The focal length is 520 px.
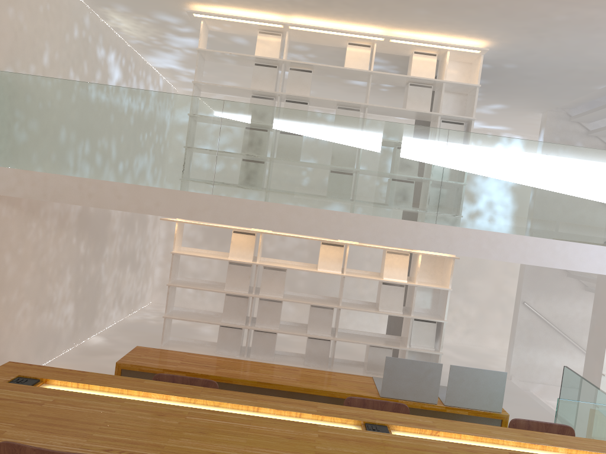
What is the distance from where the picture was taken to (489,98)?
7204 millimetres

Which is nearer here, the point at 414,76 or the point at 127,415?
the point at 127,415

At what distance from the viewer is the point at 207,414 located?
1.99 metres

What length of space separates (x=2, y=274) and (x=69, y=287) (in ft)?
4.70

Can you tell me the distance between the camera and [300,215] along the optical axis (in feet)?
13.5

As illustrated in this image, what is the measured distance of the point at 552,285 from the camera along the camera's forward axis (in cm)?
753

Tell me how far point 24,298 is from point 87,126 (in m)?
1.99

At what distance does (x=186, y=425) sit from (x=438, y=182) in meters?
2.98

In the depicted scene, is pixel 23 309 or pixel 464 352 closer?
pixel 23 309

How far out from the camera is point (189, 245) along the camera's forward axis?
374 inches

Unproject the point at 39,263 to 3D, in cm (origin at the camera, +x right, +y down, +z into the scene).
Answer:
(-266, 37, 530)

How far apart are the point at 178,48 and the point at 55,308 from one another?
3526mm

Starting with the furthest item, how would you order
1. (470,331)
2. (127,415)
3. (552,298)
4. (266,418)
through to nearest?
(470,331) → (552,298) → (266,418) → (127,415)

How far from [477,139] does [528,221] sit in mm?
780

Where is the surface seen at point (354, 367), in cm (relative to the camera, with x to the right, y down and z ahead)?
(55, 149, 554)

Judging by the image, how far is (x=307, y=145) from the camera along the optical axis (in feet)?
13.8

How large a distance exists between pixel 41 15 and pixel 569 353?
7.75 m

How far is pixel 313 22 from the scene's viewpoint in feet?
17.1

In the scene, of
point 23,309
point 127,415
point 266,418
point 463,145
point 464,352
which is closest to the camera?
point 127,415

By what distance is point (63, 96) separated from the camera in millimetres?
4220

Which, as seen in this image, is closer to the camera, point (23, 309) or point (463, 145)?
point (463, 145)

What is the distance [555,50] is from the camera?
16.8ft

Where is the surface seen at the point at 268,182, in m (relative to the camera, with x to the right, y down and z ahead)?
(-0.27, -0.36, 4.23)
